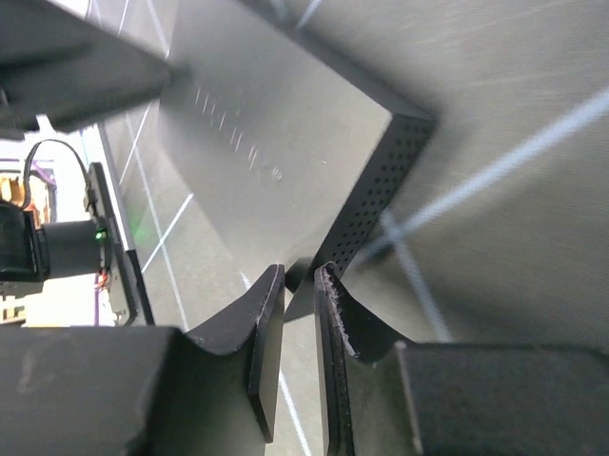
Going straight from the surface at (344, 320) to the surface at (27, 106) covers 7 in.
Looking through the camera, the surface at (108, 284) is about 17 in away.
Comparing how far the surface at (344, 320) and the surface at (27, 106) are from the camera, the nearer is the surface at (344, 320).
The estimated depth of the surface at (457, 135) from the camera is 5 in.
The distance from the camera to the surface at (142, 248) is 14 in.
